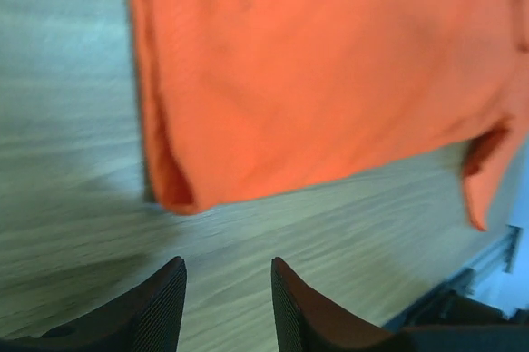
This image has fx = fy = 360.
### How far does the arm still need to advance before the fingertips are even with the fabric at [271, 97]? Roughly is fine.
Around 3 inches

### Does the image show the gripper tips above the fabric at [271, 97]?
No

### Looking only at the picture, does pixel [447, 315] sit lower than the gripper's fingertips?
Yes

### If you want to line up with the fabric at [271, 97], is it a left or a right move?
Right

